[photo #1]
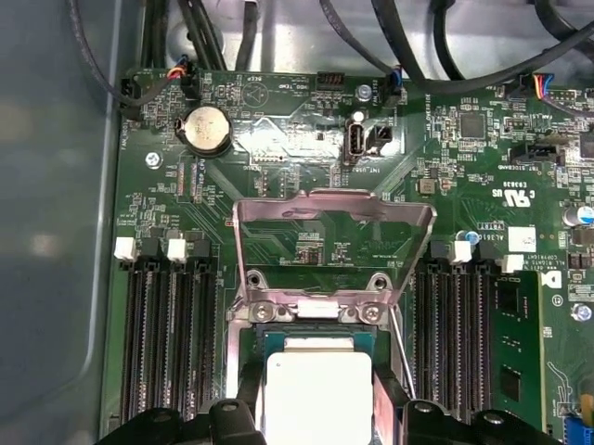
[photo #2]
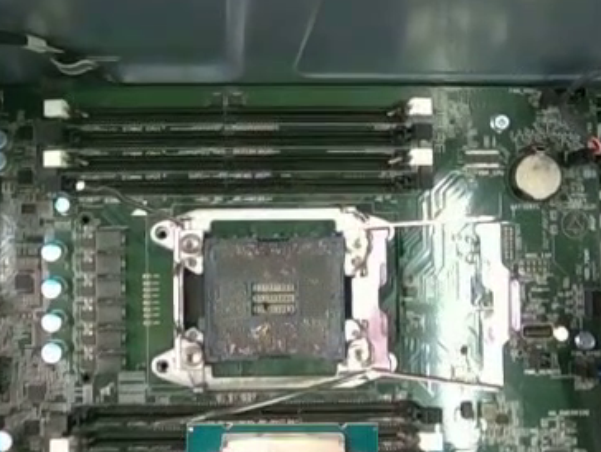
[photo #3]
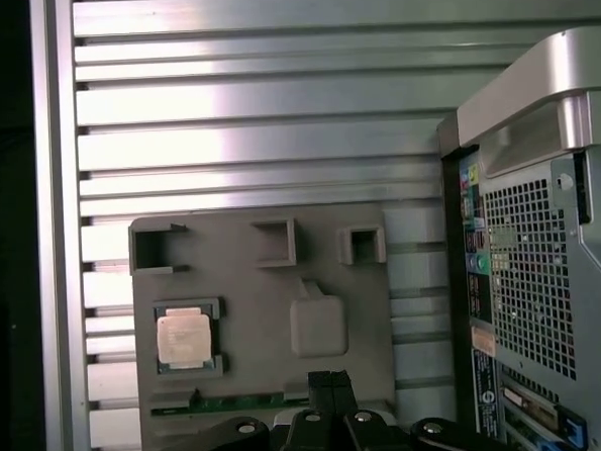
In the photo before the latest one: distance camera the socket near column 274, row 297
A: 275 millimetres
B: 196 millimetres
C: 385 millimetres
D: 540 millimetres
A: 275 millimetres
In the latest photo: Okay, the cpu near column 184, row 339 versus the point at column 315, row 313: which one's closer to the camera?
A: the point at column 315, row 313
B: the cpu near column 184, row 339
A: the point at column 315, row 313
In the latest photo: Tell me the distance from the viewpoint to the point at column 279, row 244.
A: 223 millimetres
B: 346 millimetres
B: 346 millimetres
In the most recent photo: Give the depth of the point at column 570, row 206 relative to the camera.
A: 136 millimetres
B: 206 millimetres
B: 206 millimetres
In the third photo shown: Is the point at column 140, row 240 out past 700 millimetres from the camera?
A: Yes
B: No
B: No
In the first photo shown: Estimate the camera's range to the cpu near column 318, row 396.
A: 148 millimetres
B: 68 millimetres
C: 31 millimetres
A: 148 millimetres
